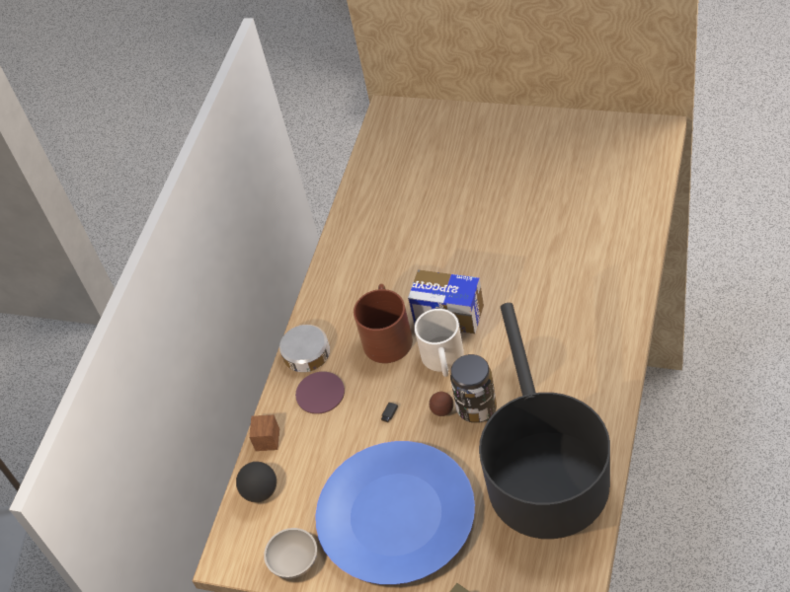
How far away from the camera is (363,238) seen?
2.441 meters

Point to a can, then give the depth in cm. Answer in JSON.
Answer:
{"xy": [304, 348], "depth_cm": 225.6}

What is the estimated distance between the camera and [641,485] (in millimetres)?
3001

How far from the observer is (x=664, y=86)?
246.4cm

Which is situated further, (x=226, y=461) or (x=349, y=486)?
(x=226, y=461)

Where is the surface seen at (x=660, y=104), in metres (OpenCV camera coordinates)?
(0.513, -0.372, 2.503)

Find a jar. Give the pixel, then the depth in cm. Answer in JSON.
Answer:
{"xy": [473, 388], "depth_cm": 206.8}

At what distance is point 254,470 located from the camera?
81.87 inches

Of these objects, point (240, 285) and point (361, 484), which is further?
point (240, 285)

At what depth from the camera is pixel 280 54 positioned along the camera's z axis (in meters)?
4.141

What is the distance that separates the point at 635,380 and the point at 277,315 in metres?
1.036

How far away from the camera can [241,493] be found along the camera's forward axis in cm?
208.6

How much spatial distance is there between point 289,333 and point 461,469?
16.33 inches

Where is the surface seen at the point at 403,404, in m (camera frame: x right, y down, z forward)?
(0.014, 0.184, 2.196)

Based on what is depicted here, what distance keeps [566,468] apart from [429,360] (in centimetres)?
30.6

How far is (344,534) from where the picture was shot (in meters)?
2.049

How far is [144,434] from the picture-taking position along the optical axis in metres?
2.352

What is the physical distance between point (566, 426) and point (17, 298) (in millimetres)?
1970

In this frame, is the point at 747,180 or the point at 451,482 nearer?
the point at 451,482
